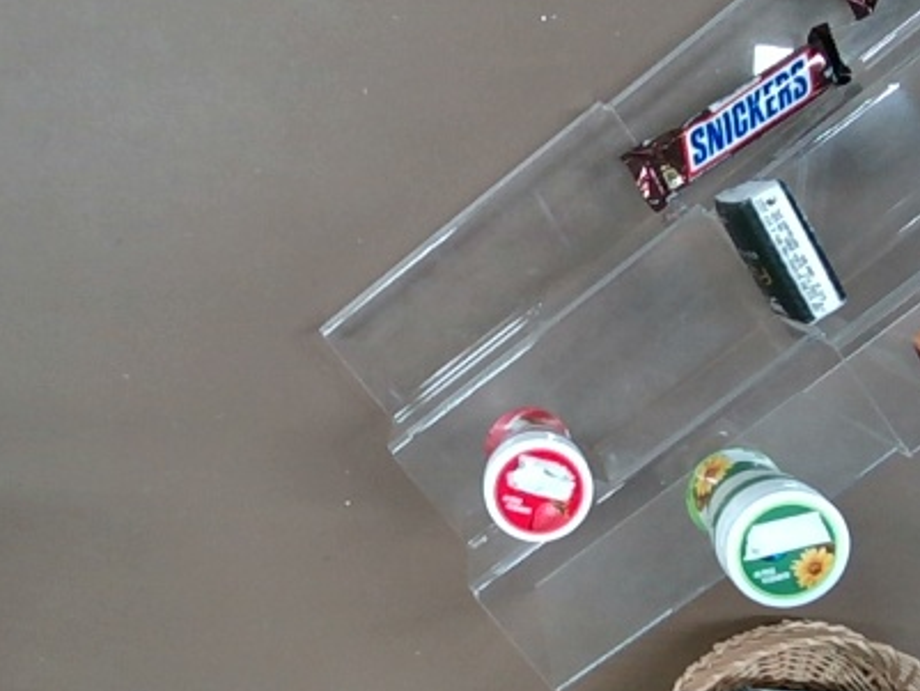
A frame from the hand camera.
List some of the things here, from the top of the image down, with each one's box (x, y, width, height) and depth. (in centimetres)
chocolate candy bar: [622, 25, 229, 186]; 51.0 cm
chocolate candy bar: [716, 179, 131, 145]; 43.5 cm
clear plastic bin: [390, 216, 429, 321]; 60.2 cm
clear plastic bin: [468, 344, 431, 347]; 57.7 cm

